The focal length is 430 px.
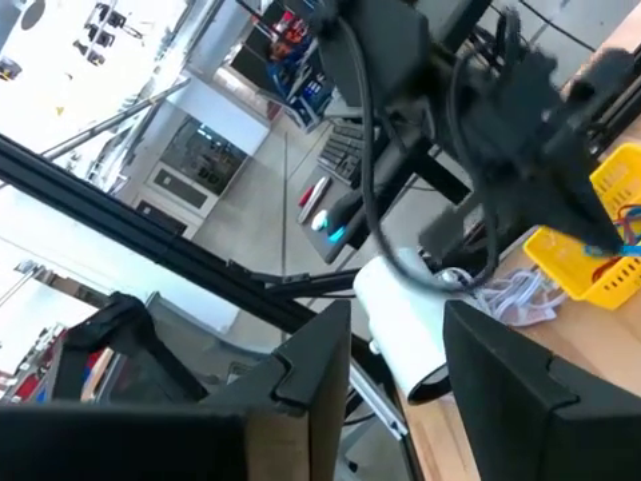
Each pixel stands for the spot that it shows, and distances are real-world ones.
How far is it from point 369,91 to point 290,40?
3708 millimetres

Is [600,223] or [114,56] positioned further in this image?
[114,56]

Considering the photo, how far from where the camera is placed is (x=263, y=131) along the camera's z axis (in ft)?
17.073

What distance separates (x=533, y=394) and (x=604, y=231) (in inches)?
10.37

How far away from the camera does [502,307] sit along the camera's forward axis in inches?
18.07

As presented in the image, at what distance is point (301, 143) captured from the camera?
198.77 inches

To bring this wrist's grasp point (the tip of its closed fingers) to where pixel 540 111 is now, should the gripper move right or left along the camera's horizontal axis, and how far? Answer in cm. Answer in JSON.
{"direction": "right", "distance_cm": 10.8}

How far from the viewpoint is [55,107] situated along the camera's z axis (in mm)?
3970

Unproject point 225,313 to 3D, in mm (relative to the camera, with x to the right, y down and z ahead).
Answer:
(-874, 675, 4110)

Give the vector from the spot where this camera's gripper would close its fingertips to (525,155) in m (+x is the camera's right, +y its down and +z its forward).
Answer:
(0.105, -0.071, 0.146)

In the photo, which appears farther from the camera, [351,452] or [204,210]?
[204,210]

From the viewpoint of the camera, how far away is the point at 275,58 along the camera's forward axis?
3612mm

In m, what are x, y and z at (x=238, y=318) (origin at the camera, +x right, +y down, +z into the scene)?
(-0.749, 0.723, 4.093)

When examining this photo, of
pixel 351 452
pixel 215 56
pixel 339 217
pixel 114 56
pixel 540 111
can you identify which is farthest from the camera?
pixel 215 56

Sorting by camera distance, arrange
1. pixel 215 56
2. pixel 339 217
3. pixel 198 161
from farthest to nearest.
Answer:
1. pixel 198 161
2. pixel 215 56
3. pixel 339 217

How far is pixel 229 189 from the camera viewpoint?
17.066ft

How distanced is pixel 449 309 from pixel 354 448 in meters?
2.031

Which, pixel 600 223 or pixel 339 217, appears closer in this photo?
pixel 600 223

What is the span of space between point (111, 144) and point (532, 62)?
203.03 inches

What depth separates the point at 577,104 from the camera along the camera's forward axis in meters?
0.267

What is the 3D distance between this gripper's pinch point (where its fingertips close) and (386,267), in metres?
0.387

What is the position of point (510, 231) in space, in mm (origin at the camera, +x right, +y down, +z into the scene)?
(254, -12, 559)

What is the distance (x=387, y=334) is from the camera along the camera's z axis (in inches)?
18.12

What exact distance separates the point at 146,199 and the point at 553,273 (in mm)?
5196

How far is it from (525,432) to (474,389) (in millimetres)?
20

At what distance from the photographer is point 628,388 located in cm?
35.5

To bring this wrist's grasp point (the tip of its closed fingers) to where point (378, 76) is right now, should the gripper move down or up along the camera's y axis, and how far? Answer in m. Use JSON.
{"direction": "up", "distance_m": 0.115}
